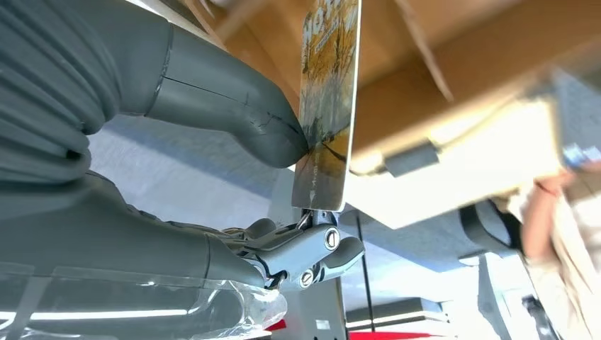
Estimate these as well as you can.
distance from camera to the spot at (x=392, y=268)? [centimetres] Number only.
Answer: 361.4
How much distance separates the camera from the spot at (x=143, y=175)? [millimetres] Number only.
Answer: 1776
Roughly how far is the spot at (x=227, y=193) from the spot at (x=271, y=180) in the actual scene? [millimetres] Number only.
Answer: 332
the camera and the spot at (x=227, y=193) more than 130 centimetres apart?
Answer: yes
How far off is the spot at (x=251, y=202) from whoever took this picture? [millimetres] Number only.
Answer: 2109
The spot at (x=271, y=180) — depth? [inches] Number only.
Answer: 74.0
